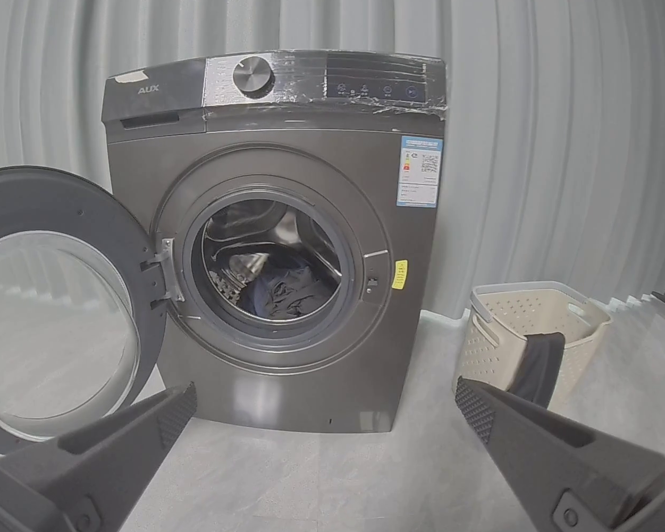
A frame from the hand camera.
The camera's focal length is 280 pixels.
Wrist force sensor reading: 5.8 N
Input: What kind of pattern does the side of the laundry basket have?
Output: The basket's side is dotted with many small holes.
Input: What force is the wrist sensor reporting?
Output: The wrist sensor is reporting a force of 5.8 N.
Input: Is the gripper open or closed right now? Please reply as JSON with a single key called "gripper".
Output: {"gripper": "open"}
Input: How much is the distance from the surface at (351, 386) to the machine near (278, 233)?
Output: 0.442 m
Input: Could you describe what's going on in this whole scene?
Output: A dark grey front-loading washing machine stands with its round door swung open to the left and some clothes inside the drum. To its right, a cream-coloured basket sits on the pale floor with a dark cloth hanging over its edge. Whitish, ridged material covers the background, and two dark gripper jaws reach in from the bottom corners.
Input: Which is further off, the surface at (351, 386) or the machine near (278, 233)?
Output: the machine near (278, 233)
